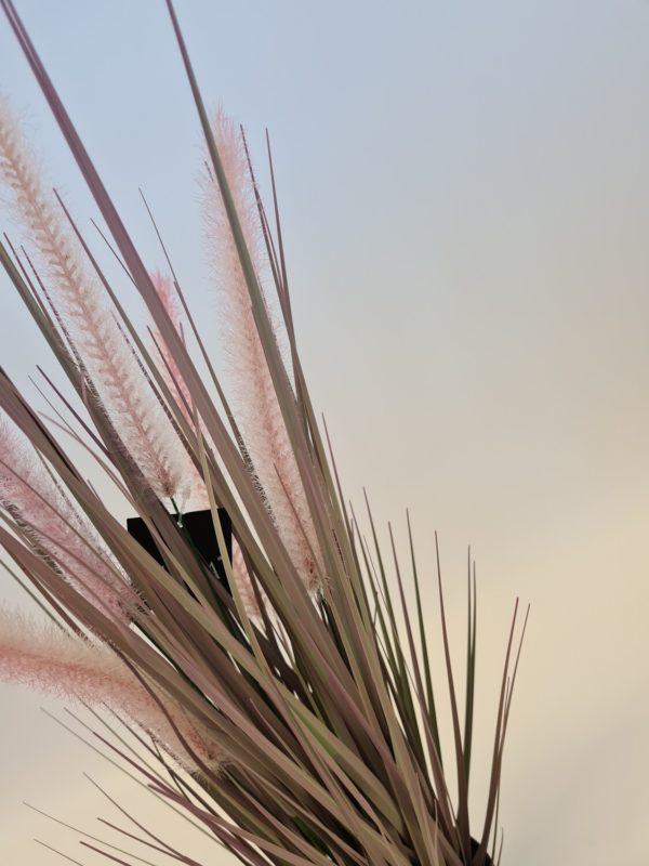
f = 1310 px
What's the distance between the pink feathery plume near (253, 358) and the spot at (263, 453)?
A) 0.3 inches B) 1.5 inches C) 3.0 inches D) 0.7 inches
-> B
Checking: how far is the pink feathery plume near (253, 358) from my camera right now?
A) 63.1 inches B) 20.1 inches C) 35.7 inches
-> B
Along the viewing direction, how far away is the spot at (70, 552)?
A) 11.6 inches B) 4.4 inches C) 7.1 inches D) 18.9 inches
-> D
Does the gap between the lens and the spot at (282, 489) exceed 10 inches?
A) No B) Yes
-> B
